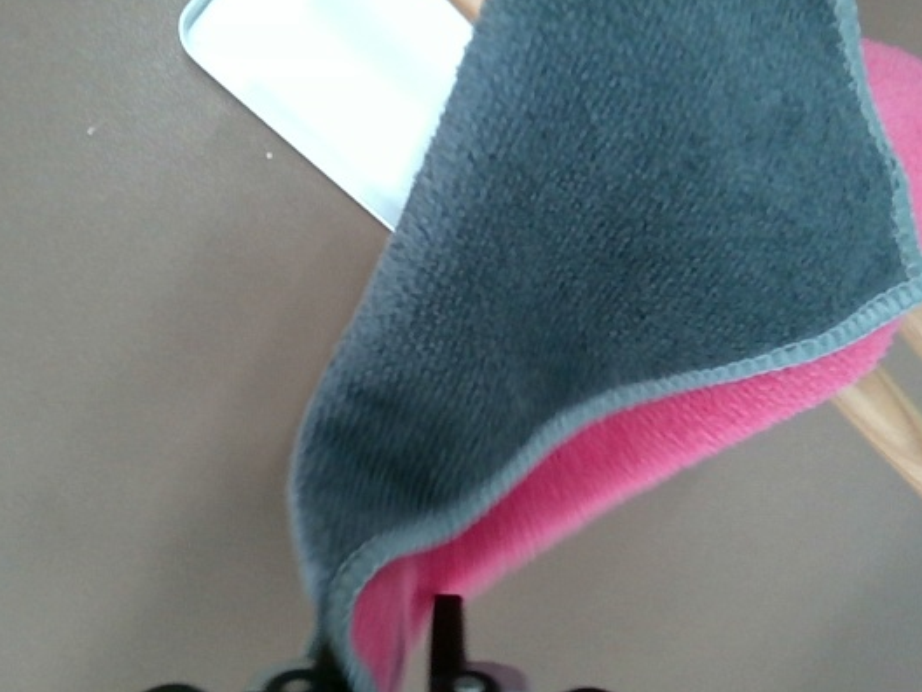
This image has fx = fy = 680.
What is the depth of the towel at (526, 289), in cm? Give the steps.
Real size ≈ 15.0 cm
Endpoints: (290, 478), (857, 26)
Size in the image = sqrt((857 - 290)^2 + (478 - 26)^2) = 725 px
Depth = focal length * real size / size in the image = 680 * 15.0 / 725 = 14.1 cm
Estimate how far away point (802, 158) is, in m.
0.140
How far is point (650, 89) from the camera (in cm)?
13.5
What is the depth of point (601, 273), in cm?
14.4
